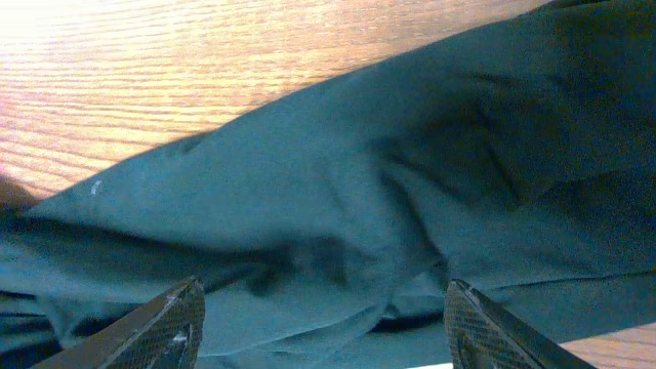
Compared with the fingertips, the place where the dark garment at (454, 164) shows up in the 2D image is higher.
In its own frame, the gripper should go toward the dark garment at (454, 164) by 74 mm to the right and 2 mm up.
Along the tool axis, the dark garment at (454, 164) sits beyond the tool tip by 106 mm.
